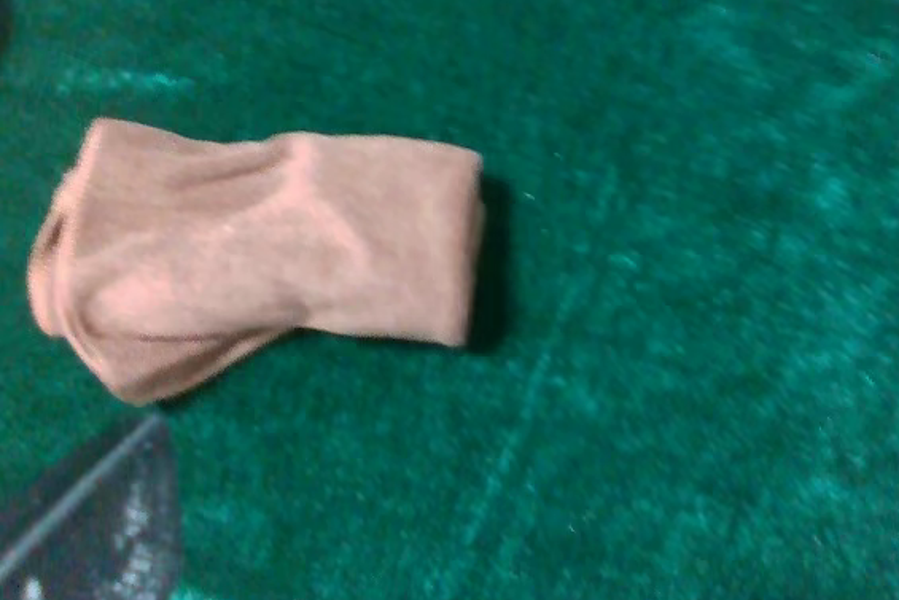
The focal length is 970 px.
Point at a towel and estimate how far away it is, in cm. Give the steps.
Position in the image: (263, 253)
Opposite edges: (31, 255), (473, 283)
Size in pixels = √((473 - 31)² + (283 - 255)²) = 443 px
Real size ≈ 17.5 cm
Distance = focal length · real size / size in pixels = 970 · 17.5 / 443 = 38.3 cm
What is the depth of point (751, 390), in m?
0.415
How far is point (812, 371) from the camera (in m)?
0.416
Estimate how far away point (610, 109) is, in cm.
41.6
